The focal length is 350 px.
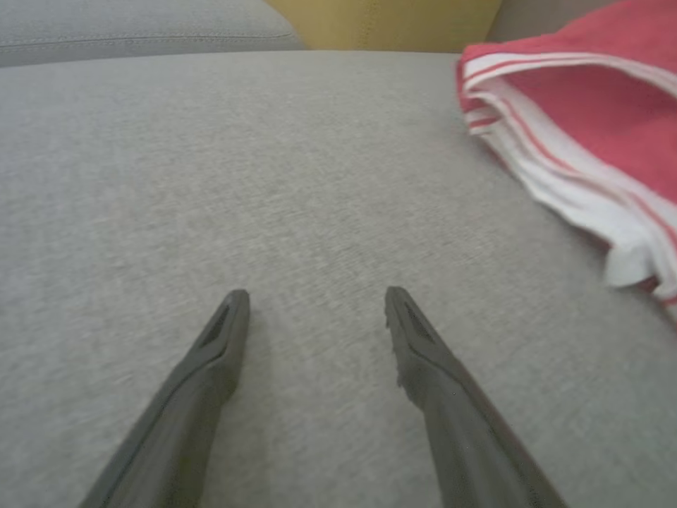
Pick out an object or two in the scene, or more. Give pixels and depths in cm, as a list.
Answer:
- garment (639, 155): 17.1 cm

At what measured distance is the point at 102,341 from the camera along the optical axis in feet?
0.276

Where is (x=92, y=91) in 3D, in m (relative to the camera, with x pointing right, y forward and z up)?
(-0.125, 0.168, 0.083)

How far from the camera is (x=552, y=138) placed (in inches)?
7.55

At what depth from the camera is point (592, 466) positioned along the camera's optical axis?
0.093 m

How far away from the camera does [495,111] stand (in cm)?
20.0

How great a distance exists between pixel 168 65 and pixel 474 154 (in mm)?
192

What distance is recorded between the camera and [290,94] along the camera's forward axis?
0.214m

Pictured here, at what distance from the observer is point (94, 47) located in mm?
353

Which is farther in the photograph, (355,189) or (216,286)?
(355,189)

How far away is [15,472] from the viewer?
0.063 meters

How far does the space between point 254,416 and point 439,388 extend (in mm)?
46

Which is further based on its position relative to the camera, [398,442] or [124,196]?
[124,196]

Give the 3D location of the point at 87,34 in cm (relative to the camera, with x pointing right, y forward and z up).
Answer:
(-26.9, 34.9, 23.6)

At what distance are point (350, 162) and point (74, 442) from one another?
15.1 centimetres

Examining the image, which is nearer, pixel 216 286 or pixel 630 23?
pixel 216 286

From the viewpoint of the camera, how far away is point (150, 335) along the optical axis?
0.290 ft

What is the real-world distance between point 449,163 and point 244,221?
12.5cm
